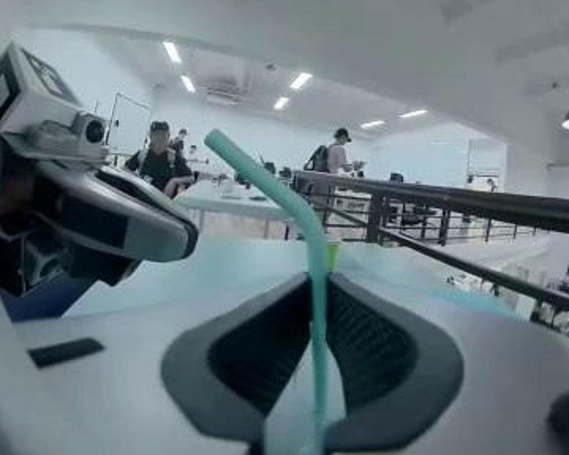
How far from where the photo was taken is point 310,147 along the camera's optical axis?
517.1 cm

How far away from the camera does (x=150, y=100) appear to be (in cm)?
470.6

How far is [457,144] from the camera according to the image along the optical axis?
4.106 metres

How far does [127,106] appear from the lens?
127.19 inches

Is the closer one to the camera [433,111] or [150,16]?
[150,16]

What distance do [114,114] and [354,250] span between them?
3882mm

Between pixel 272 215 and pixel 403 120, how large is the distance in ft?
14.322

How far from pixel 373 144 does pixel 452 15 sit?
3.035 m

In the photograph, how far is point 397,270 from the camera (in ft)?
2.288

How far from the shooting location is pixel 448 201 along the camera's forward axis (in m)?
0.666

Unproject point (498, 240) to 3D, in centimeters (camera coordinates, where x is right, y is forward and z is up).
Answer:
(427.4, 386.7, -54.4)

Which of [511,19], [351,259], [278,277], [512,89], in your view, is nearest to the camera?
[278,277]

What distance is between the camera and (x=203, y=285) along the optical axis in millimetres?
534

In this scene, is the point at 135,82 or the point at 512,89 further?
the point at 135,82

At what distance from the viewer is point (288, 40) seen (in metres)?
2.078

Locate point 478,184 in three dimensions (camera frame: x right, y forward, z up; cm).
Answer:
(415.0, 414.4, 71.5)

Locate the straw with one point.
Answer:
[318, 291]

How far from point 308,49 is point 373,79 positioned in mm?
903
